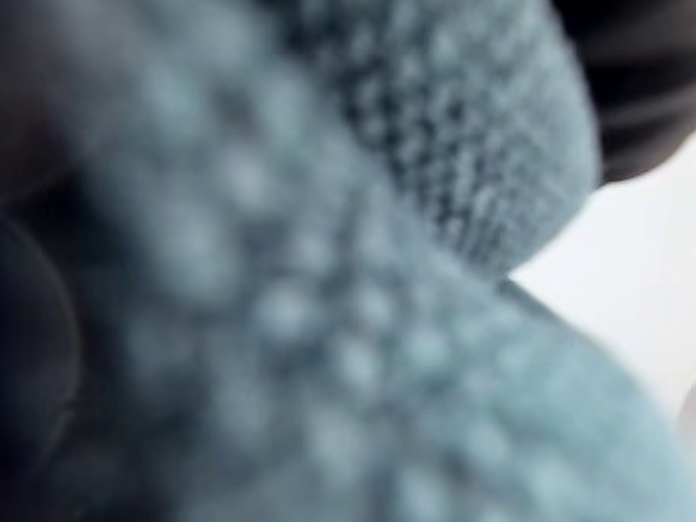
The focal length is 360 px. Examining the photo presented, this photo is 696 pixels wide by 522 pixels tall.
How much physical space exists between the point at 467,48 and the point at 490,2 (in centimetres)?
2.1

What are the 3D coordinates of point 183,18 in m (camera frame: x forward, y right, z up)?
(0.066, -0.029, 0.043)

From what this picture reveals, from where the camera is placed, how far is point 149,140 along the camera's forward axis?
0.210ft

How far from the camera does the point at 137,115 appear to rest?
0.064 m

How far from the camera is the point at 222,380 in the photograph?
0.197 feet

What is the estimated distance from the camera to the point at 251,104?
0.228 ft

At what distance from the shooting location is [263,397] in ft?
0.199

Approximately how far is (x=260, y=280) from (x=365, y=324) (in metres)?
0.022

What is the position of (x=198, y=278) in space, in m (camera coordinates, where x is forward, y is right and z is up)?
(0.062, -0.026, -0.003)

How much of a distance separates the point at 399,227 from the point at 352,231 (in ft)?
0.041

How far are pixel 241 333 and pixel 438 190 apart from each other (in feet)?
0.178

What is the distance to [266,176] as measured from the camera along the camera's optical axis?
69mm

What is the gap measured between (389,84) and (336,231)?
0.109 feet

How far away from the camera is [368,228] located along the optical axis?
0.077 m

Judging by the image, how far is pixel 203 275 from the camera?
0.062 metres

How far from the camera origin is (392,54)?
0.247 feet

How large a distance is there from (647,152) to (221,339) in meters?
0.094

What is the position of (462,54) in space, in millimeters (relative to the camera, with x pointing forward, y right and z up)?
(76, 24, 43)
